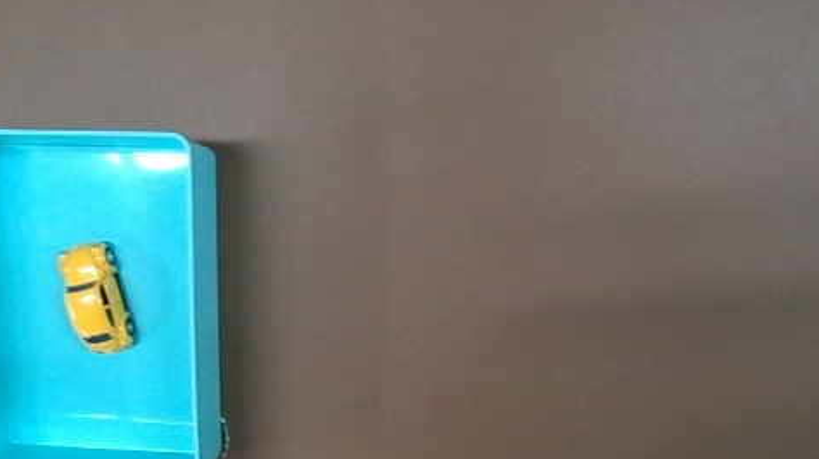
**Question:** Does the teal bin at pixel (x=35, y=421) need to move down or up in the image so that it reaches the car?
**Answer:** up

**Question:** Would you say the car is narrower than 7 cm?
**Answer:** yes

